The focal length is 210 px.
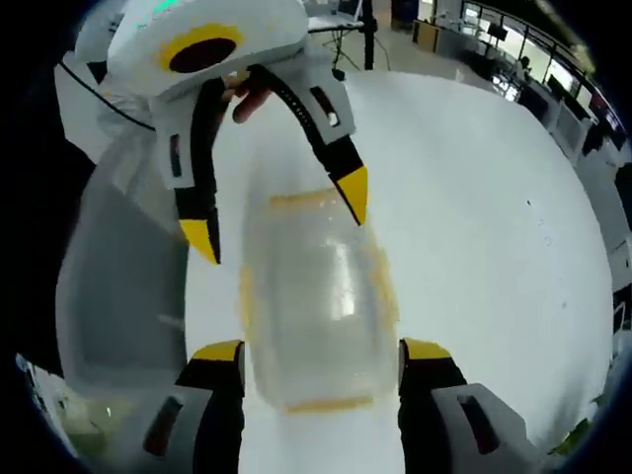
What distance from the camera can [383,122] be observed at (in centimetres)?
32.6

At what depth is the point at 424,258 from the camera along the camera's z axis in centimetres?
22.6

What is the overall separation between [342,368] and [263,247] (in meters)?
0.167

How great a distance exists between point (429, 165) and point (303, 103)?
266 millimetres

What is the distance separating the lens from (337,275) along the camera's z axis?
229 millimetres

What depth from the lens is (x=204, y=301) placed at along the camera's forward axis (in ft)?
0.751

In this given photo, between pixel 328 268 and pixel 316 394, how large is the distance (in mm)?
143

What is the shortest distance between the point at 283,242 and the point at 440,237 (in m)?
0.197

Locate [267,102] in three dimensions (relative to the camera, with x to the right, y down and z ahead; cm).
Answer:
(-12.0, -32.5, 39.2)

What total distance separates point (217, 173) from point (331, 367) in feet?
1.085

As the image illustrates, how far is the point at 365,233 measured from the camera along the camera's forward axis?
24.5cm

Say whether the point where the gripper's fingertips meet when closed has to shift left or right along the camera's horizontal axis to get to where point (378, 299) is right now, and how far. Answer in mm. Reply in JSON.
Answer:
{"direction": "right", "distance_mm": 53}

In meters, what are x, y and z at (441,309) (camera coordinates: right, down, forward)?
(0.139, 0.075, 0.201)

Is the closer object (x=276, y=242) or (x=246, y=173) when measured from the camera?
(x=276, y=242)

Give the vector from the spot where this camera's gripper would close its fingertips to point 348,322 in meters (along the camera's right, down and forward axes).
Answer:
(0.019, 0.028, 0.081)

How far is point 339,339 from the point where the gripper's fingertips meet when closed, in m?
0.087

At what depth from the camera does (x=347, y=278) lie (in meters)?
0.226

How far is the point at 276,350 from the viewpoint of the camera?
20.3 centimetres

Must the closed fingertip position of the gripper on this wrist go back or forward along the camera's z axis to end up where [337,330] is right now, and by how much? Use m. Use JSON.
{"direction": "forward", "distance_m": 0.078}

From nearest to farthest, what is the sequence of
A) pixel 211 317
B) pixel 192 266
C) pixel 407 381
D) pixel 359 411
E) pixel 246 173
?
pixel 407 381
pixel 359 411
pixel 211 317
pixel 192 266
pixel 246 173

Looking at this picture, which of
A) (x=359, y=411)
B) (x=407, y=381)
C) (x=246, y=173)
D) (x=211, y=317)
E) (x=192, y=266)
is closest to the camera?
(x=407, y=381)

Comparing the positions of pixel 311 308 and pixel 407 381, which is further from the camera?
pixel 311 308

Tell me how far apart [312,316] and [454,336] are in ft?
0.549

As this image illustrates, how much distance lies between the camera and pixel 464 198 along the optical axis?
252mm

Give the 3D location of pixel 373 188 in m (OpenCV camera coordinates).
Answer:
(0.073, -0.075, 0.269)

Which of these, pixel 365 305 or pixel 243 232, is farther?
pixel 243 232

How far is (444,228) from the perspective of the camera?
0.238m
